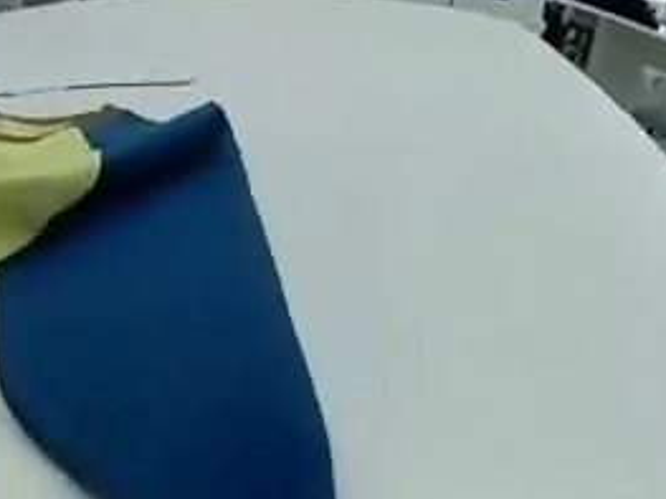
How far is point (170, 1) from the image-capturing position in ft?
2.723

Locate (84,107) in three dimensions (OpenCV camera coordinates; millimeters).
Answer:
(-196, -124, 394)

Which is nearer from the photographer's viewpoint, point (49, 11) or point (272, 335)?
point (272, 335)

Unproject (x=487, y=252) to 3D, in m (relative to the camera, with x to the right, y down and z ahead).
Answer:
(0.077, -0.001, 0.261)

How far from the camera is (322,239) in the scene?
0.254 meters

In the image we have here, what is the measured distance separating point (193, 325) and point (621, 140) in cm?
44.5

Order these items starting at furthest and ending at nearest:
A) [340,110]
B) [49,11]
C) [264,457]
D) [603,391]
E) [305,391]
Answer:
[49,11], [340,110], [603,391], [305,391], [264,457]

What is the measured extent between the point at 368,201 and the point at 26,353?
0.187 m

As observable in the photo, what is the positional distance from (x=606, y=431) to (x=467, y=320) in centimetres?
7.4

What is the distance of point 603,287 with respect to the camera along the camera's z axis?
9.88 inches

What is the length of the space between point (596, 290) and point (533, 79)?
400 millimetres

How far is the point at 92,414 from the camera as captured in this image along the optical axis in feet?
0.482

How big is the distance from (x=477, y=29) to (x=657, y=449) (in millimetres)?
760

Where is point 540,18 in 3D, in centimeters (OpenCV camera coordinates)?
(91.4, -104.8, 208.6)

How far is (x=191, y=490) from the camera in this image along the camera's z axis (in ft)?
0.417

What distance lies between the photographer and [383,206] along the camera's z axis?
287 millimetres

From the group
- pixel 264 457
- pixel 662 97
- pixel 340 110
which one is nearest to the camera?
pixel 264 457

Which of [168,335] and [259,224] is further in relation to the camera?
[259,224]

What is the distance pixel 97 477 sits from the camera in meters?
0.133

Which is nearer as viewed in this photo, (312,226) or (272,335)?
(272,335)

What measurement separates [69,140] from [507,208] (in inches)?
10.57

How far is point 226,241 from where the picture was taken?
23.1 cm

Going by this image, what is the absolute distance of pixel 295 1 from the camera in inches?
32.58
